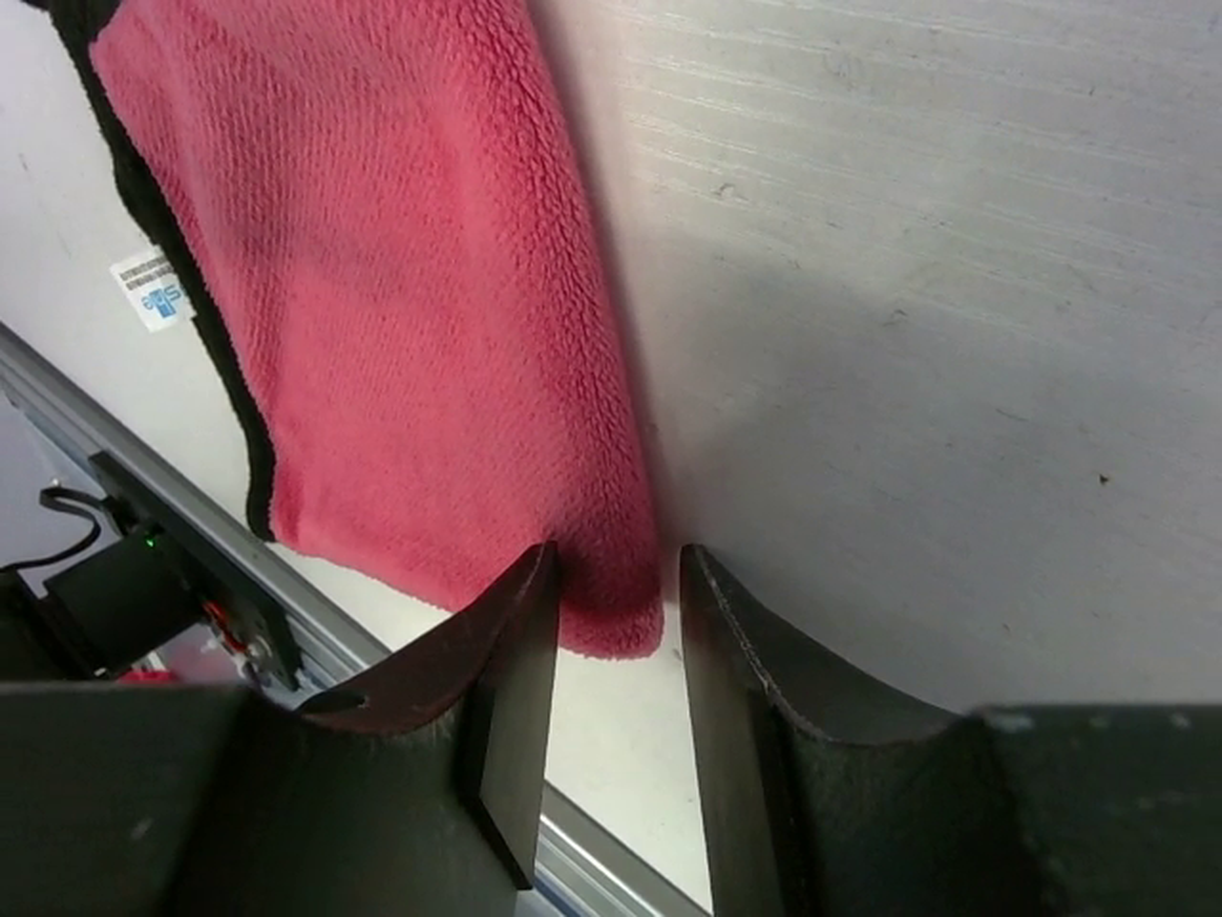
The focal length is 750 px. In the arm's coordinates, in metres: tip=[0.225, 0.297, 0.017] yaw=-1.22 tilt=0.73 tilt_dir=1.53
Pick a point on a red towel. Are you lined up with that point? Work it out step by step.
Red towel: at (363, 167)
Going straight down, the gripper lands at: (619, 560)
Gap right in the image ≈ -0.054 m
Gap up in the image ≈ 0.068 m
Image right, in the arm's axes = (cos(yaw), sin(yaw)) = (cos(-1.22), sin(-1.22)) = (0.344, -0.939)
Image up, in the arm's axes = (-sin(yaw), cos(yaw)) = (0.939, 0.344)
Move = gap right · image right + gap up · image up = -0.054 · (0.344, -0.939) + 0.068 · (0.939, 0.344) = (0.045, 0.074) m
New position = tip + move = (0.225, 0.297) + (0.045, 0.074) = (0.270, 0.371) m
Distance to move = √(0.045² + 0.074²) = 0.087 m
Lined up (within 0.02 m)? 0.087 ≥ 0.02, so no
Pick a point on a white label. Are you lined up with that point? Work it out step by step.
White label: at (146, 277)
Going straight down, the gripper lands at: (619, 560)
Gap right in the image ≈ -0.152 m
Gap up in the image ≈ 0.027 m
Image right, in the arm's axes = (cos(yaw), sin(yaw)) = (cos(-1.22), sin(-1.22)) = (0.344, -0.939)
Image up, in the arm's axes = (-sin(yaw), cos(yaw)) = (0.939, 0.344)
Move = gap right · image right + gap up · image up = -0.152 · (0.344, -0.939) + 0.027 · (0.939, 0.344) = (-0.027, 0.152) m
New position = tip + move = (0.225, 0.297) + (-0.027, 0.152) = (0.198, 0.449) m
Distance to move = √((-0.027)² + 0.152²) = 0.154 m
Lined up (within 0.02 m)? 0.154 ≥ 0.02, so no
